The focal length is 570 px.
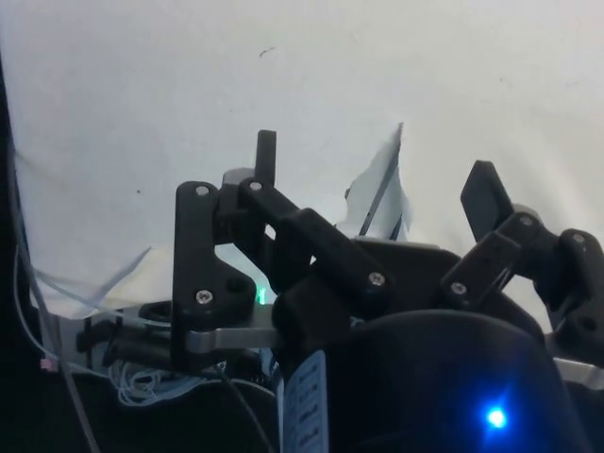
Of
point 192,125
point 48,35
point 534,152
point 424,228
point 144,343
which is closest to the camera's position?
point 48,35

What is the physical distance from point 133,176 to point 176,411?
440mm

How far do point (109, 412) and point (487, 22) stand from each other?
734mm

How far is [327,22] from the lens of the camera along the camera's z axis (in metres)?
0.498

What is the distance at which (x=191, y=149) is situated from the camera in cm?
58.4

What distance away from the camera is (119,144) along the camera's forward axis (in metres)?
0.574

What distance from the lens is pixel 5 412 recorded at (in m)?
0.829

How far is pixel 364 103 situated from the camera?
559mm

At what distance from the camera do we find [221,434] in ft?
2.915

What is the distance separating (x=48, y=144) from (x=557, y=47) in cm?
49.2

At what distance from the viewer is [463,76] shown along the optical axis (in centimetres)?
54.7

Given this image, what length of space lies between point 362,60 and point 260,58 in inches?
3.69

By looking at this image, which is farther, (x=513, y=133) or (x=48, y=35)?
(x=513, y=133)

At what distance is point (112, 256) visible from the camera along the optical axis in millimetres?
688

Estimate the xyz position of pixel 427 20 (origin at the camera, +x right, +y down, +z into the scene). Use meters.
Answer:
(0.108, -0.189, 0.504)

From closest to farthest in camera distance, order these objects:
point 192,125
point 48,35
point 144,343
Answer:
point 48,35, point 192,125, point 144,343

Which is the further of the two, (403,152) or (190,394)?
(190,394)

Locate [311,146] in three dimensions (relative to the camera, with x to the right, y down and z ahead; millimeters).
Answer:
(8, -93, 592)

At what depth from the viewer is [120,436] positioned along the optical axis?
855mm

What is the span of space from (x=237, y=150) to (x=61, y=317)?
36.6 cm

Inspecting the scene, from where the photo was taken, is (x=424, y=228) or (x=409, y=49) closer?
(x=409, y=49)

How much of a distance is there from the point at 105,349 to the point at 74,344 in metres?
0.042

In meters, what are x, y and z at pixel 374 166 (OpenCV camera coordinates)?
(0.076, -0.076, 0.617)
